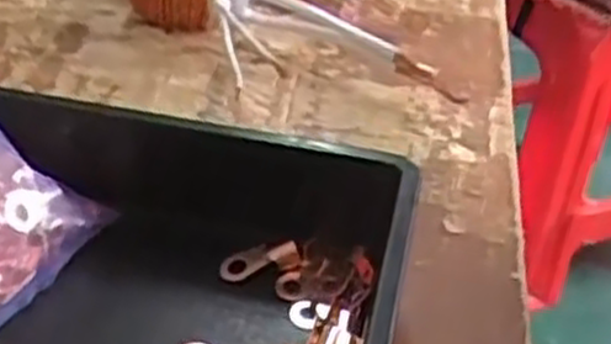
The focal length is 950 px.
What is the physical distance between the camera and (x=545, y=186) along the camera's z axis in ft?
4.146

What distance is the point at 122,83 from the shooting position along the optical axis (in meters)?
0.649

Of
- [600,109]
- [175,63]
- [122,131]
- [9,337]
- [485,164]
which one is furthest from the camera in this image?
[600,109]

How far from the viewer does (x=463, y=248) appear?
532 millimetres

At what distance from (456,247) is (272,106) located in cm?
16.6

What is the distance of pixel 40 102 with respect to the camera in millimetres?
515

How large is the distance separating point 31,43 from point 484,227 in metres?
0.352

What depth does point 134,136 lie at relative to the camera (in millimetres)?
511

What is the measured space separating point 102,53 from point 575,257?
89.1cm

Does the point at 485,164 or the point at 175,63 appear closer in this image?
the point at 485,164

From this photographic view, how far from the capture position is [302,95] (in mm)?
642

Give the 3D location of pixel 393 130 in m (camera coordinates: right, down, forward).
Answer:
(0.057, -0.027, 0.619)

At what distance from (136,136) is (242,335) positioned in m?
0.125

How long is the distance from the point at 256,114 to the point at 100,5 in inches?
7.65

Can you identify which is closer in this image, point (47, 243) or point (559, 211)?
point (47, 243)

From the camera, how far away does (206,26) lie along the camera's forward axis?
0.697 metres

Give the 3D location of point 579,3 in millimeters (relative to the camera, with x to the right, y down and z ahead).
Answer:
(341, -210, 1204)

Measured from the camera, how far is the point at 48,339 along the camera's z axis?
1.522ft

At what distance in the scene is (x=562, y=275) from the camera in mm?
1369

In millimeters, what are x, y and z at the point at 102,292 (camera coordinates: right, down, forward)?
(-107, 64, 496)

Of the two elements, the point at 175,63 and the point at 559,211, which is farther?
the point at 559,211

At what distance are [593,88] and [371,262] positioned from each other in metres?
0.803

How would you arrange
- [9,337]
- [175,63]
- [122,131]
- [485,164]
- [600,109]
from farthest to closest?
[600,109], [175,63], [485,164], [122,131], [9,337]
